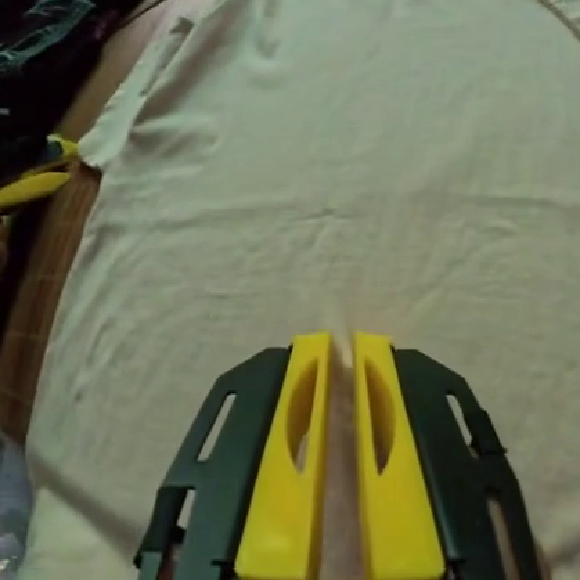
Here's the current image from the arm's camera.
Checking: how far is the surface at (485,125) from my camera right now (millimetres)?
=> 175 millimetres
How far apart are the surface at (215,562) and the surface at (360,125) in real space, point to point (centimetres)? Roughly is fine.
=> 22 centimetres
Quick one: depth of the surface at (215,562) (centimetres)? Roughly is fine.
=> 6 centimetres
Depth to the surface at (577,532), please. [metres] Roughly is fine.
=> 0.09 metres
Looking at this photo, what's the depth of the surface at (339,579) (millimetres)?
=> 131 millimetres
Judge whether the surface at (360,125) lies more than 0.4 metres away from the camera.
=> No
